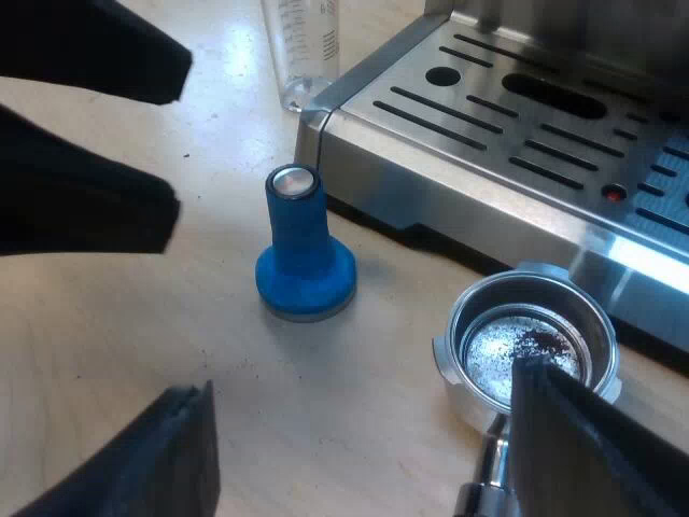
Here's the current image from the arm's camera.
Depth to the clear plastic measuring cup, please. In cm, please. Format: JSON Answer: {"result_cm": 39.3}
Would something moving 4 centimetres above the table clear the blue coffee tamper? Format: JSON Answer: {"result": false}
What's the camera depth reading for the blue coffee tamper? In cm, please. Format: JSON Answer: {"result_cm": 31.3}
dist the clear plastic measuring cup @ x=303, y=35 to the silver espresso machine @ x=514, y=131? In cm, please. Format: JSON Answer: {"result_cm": 14.8}
